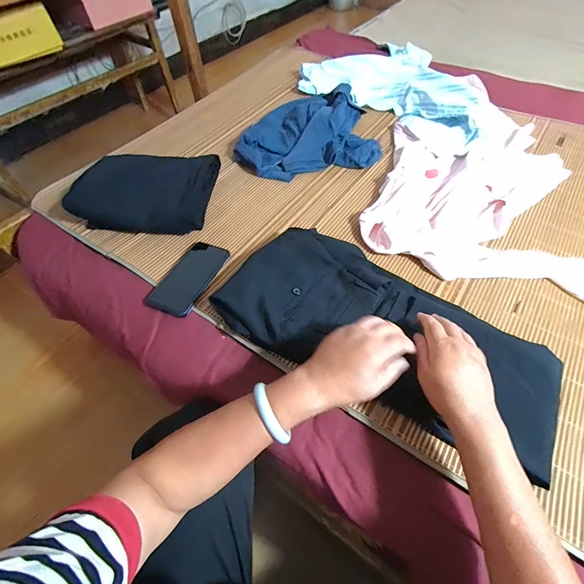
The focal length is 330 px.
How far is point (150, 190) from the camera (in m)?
0.661
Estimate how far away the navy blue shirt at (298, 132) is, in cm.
82.7
